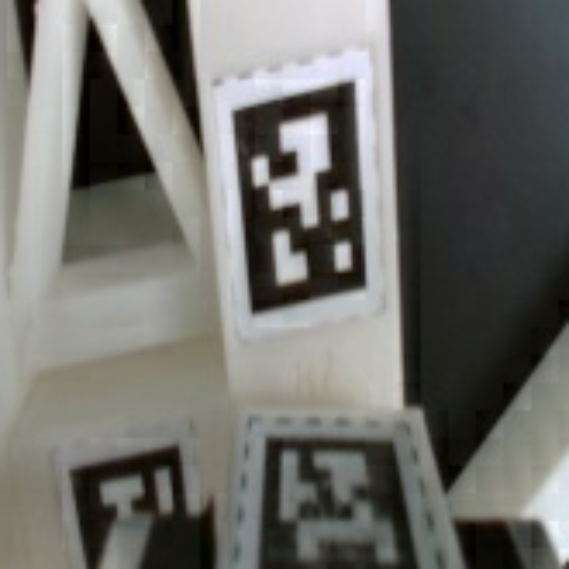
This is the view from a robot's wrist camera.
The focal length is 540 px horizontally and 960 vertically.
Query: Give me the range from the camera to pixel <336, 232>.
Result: It's roughly 93 mm from the lens.
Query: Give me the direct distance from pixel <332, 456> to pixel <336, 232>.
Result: Somewhere around 25 mm.
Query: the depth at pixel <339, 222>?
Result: It's about 93 mm away.
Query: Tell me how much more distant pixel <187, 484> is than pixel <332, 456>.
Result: Just about 28 mm.
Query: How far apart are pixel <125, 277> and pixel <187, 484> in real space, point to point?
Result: Somewhere around 26 mm.
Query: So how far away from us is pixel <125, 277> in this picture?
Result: I'd say 108 mm.
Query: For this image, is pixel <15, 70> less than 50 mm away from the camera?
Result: No
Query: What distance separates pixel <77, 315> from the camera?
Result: Approximately 107 mm.
